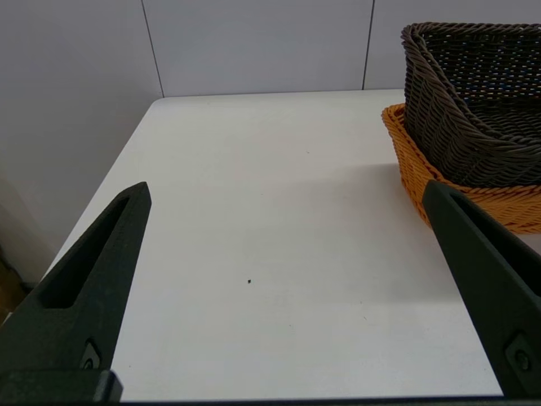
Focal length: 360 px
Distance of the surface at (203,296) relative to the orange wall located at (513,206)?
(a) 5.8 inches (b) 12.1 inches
b
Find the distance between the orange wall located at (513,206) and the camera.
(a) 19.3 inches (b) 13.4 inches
b
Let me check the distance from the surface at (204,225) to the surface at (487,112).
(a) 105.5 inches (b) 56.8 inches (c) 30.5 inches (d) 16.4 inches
d
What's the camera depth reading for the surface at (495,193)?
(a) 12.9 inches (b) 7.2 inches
a
